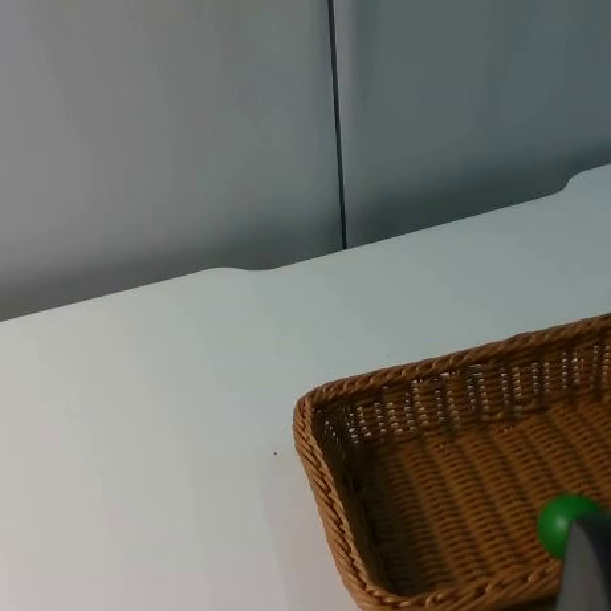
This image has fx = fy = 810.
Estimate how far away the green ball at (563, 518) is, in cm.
50.1
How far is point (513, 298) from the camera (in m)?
0.75
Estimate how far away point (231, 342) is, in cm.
73.1
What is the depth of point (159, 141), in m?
0.75
